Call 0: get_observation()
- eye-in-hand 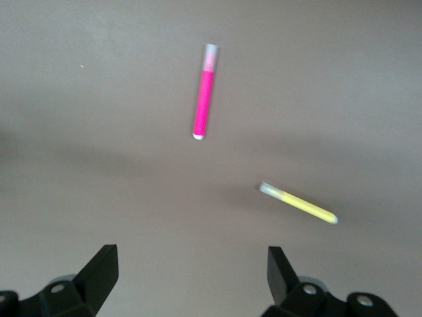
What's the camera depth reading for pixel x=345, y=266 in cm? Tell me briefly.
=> It's roughly 44.0 cm from the lens.
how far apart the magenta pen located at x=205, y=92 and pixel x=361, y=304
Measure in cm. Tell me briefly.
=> The distance is about 31.7 cm.
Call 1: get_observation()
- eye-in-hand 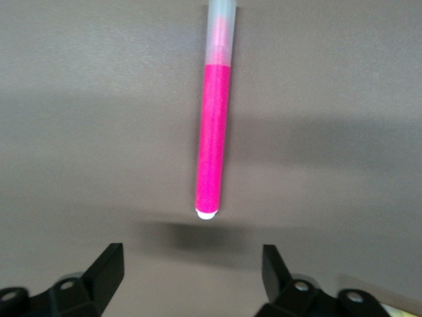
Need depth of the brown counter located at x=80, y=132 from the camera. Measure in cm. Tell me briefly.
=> That's 17.5 cm.
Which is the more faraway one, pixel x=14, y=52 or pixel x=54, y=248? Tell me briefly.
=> Pixel x=54, y=248 is deeper.
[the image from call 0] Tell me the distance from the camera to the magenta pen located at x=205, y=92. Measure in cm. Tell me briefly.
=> 36.6 cm from the camera.
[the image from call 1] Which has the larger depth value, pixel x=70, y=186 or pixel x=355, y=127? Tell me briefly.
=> That's pixel x=70, y=186.
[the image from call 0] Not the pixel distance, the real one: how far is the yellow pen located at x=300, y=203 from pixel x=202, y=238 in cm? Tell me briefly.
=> The distance is about 17.5 cm.
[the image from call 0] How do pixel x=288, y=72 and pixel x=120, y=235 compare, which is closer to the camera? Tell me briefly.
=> The nearer one is pixel x=288, y=72.
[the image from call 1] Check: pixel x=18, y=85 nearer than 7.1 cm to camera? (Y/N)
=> N
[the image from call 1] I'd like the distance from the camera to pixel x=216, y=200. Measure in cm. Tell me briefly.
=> 16.6 cm from the camera.
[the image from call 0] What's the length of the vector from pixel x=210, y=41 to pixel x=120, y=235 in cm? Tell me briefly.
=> About 35.1 cm.
